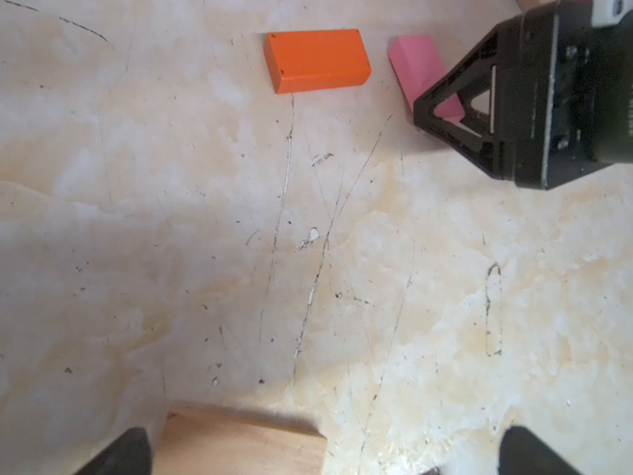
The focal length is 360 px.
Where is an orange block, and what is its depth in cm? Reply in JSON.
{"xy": [313, 59], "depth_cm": 21.2}
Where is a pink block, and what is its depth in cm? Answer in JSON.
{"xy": [416, 61], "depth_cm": 23.6}
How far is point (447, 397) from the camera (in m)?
0.214
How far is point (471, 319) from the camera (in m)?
0.230
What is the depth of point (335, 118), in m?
0.226
